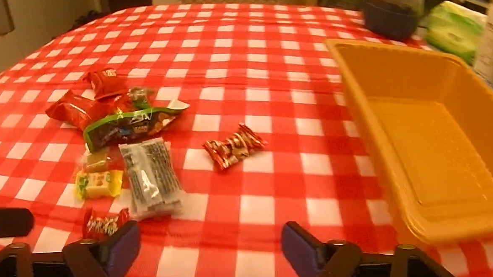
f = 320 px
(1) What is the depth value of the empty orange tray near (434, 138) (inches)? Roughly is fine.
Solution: 12
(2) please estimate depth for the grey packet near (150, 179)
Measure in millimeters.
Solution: 252
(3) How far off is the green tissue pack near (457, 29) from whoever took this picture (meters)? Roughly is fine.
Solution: 0.45
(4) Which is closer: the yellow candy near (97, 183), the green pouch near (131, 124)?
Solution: yellow candy
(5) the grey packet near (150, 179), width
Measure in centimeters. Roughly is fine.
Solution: 4
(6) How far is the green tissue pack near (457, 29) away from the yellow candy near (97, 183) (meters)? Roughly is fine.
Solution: 0.68
